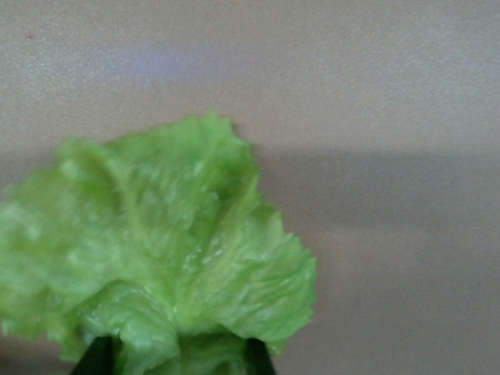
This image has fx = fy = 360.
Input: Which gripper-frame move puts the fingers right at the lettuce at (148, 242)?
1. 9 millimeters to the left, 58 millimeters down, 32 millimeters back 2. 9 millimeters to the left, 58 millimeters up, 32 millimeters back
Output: 2.
